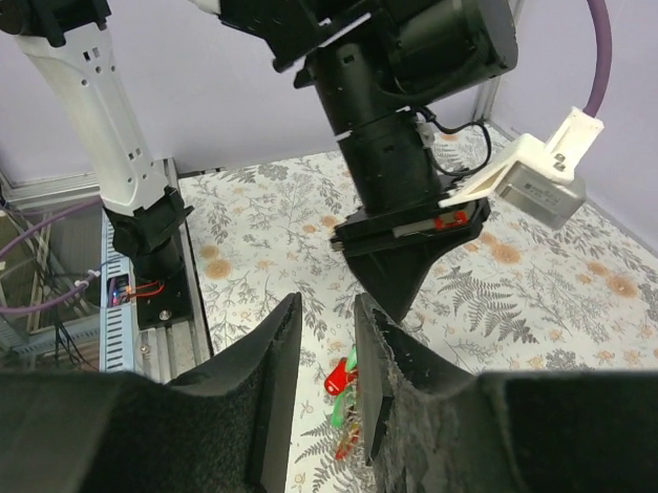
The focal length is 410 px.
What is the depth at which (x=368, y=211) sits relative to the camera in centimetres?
28.1

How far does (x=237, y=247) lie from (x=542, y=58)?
27.95 inches

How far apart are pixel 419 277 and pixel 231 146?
65.1 cm

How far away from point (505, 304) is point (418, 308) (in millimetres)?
127

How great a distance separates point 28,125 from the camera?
69.0 centimetres

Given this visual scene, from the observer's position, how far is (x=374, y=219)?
26.9 centimetres

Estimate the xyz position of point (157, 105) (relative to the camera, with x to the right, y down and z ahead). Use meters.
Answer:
(-0.310, -0.256, 0.742)

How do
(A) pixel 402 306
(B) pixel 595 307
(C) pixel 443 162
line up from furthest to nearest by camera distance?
(C) pixel 443 162
(B) pixel 595 307
(A) pixel 402 306

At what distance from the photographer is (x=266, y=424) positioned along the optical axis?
6.5cm

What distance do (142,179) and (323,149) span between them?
521 mm

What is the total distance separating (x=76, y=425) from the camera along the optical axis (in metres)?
0.032

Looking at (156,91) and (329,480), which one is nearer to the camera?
(329,480)

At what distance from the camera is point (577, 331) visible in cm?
55.1

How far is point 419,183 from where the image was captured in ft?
0.868

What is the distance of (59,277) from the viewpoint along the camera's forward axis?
1.967 feet

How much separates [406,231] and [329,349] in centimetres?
29.8

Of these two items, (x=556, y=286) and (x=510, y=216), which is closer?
(x=556, y=286)

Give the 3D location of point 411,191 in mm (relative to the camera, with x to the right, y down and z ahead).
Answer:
(53, -35, 264)

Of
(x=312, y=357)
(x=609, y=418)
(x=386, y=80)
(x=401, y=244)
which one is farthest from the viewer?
(x=312, y=357)

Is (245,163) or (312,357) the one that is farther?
(245,163)

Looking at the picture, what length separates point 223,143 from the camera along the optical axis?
2.746 feet

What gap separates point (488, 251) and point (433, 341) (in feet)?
0.679

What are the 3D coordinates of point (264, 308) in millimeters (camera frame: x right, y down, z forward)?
(-88, 86, 566)
